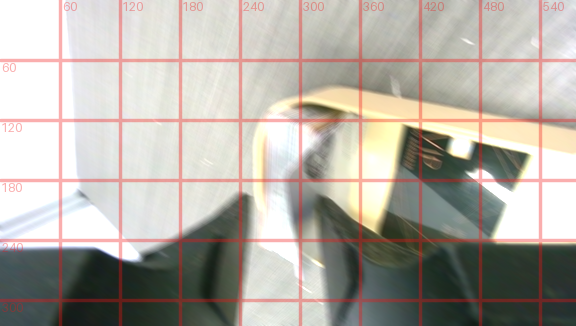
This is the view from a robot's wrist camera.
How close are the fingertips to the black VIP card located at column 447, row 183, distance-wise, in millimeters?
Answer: around 91 mm
